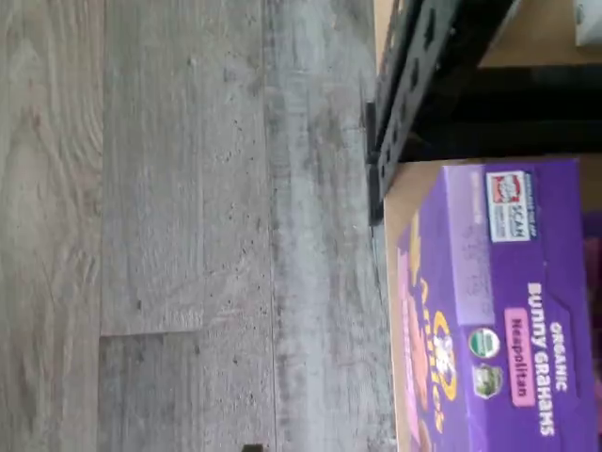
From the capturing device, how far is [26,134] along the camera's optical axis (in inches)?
19.74

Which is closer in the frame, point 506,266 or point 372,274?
point 506,266

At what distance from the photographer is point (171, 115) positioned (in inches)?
19.75

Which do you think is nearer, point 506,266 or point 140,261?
point 506,266

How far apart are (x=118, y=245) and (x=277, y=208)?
5.43 inches

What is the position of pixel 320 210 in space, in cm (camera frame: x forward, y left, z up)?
(48.5, -1.0, 2.2)

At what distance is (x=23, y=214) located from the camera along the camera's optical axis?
489 mm

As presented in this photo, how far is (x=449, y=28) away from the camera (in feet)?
0.611

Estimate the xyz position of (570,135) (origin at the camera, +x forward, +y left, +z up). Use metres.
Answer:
(0.360, -0.165, 0.064)

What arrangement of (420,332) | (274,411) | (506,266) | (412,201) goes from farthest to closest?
(274,411) → (412,201) → (420,332) → (506,266)

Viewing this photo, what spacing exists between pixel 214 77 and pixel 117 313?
22.1 cm

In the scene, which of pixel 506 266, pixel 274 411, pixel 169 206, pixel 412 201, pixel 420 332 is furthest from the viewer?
pixel 169 206

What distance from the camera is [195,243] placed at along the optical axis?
0.481 m

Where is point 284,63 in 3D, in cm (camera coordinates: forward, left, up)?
(50.9, 2.2, 15.4)

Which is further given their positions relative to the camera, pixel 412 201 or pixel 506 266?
pixel 412 201

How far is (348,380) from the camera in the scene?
45.8cm

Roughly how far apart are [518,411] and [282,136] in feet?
1.161

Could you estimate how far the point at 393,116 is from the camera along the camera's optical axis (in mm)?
328

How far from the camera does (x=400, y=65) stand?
0.312 meters

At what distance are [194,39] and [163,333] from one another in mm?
262

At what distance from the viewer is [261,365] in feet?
1.512

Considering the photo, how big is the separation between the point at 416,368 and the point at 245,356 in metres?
0.203

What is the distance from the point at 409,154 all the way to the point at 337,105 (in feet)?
0.416
